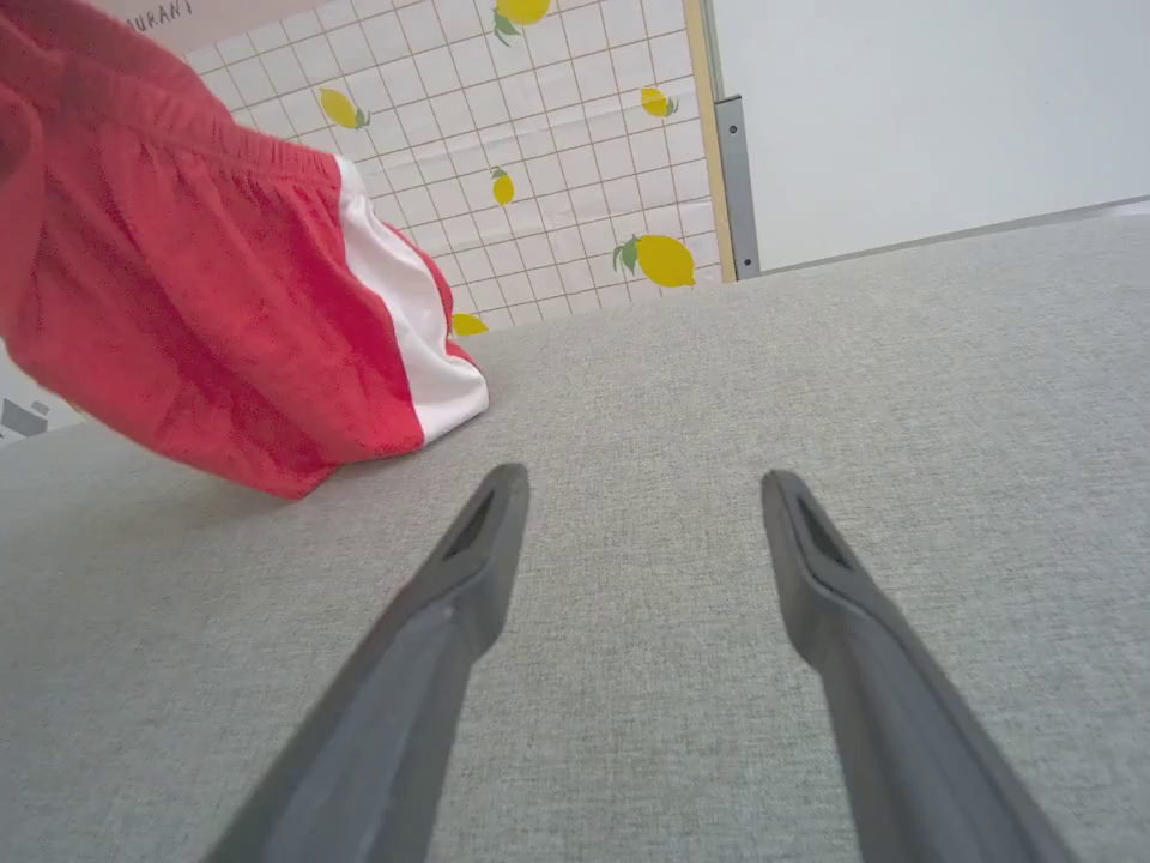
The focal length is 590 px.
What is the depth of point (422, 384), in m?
0.287
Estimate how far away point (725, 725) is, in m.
0.158
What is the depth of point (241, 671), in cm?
20.9
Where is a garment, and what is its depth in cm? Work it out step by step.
Pixel: (199, 289)
Edge pixels: (57, 391), (226, 112)
Size in the image = sqrt((226 - 57)**2 + (391 - 112)**2) = 326 px
Actual size ~ 12.1 cm
Depth = focal length * actual size / size in the image = 590 * 12.1 / 326 = 21.9 cm
